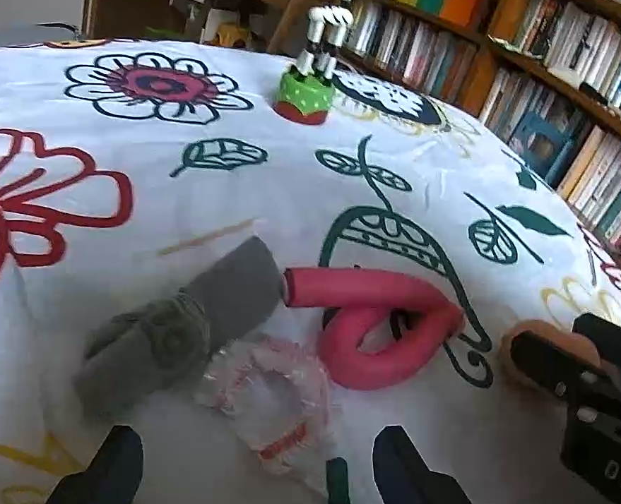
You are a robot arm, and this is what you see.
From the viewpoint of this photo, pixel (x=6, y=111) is 23.6 cm away.
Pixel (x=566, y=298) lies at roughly 27.8 cm from the camera.
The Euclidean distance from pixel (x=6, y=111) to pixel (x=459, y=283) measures 31.2 cm.
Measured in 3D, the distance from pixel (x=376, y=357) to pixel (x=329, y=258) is 6.8 cm.
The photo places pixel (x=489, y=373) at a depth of 19.2 cm.
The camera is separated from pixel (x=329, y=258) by 21.4 cm.
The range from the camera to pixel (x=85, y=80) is 29.8 cm.
